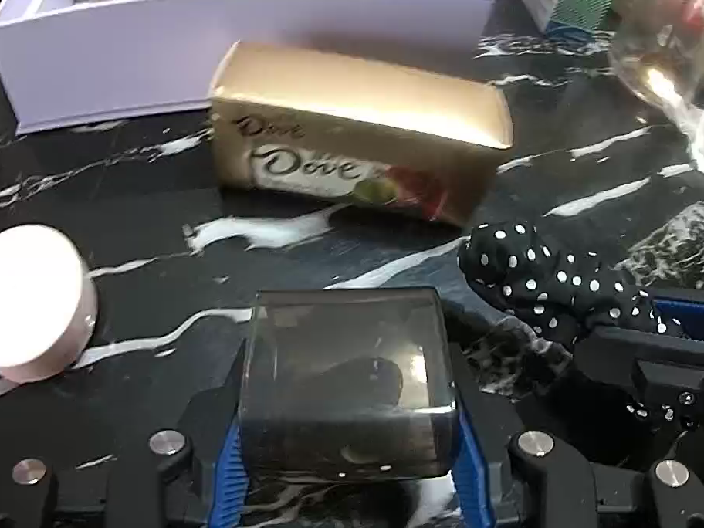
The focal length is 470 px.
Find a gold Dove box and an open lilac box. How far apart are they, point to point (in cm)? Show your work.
Gold Dove box: at (357, 141), depth ≈ 15.3 cm
Open lilac box: at (241, 18), depth ≈ 17.3 cm
Difference across the image ≈ 7.2 cm
Depth difference = 17.3 − 15.3 = 2.0 cm
Straight-line distance = √(difference across the image² + depth difference²) = √(7.2² + 2.0²) = 7.5 cm
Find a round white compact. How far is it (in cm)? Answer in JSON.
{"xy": [25, 299], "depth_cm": 12.1}
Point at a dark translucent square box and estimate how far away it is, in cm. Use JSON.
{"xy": [349, 388], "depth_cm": 9.1}
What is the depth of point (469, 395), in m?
0.09
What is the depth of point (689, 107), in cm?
25.9
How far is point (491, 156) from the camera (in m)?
0.15
